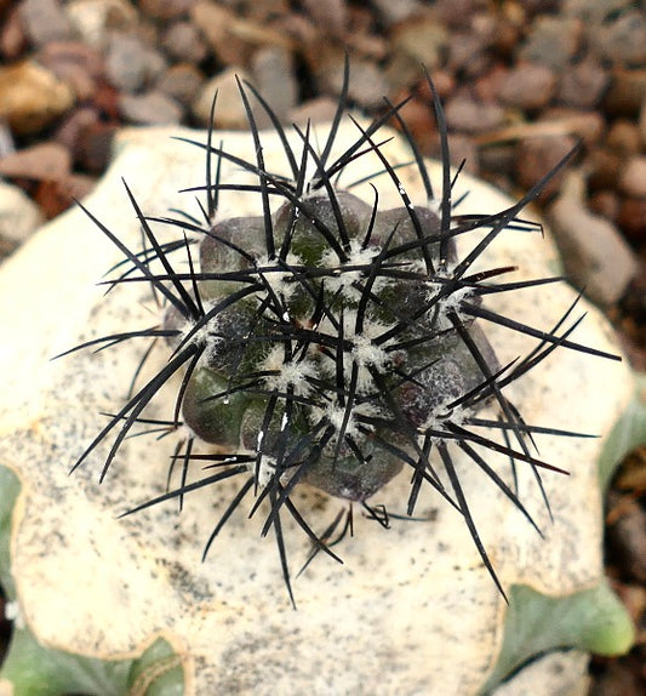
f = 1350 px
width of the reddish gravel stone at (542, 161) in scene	0.009 metres
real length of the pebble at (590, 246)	0.021 metres
